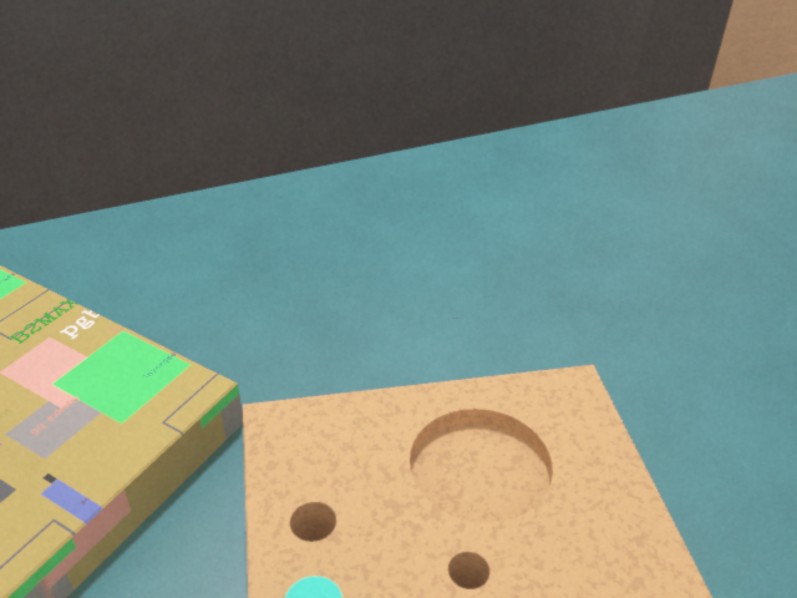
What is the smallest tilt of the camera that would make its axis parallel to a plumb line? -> about 50 degrees
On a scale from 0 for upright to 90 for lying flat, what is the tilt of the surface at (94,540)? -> about 0 degrees
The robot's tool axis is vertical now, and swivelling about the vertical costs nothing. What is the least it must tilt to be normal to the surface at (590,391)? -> about 0 degrees
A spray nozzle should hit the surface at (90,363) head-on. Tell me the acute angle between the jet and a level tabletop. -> about 90 degrees
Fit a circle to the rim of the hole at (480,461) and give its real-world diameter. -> about 5 centimeters
